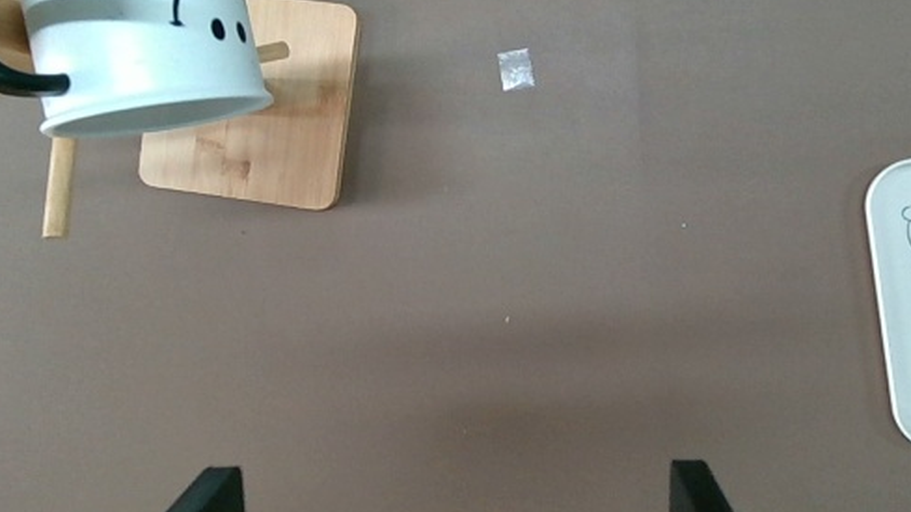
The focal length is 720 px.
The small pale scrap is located 425 mm from the end effector's fingertips.
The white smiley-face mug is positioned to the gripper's left.
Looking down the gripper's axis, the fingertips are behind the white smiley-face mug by 133 mm.
